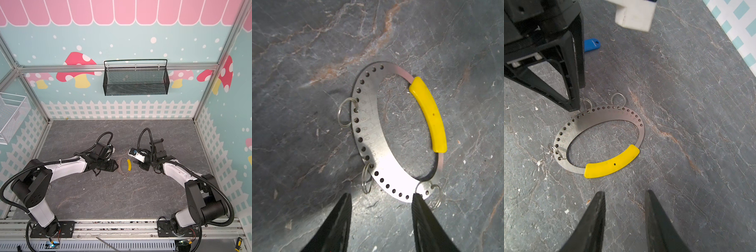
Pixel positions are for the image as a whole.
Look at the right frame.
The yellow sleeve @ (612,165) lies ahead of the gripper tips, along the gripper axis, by 0.084 meters.
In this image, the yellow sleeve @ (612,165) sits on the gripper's left.
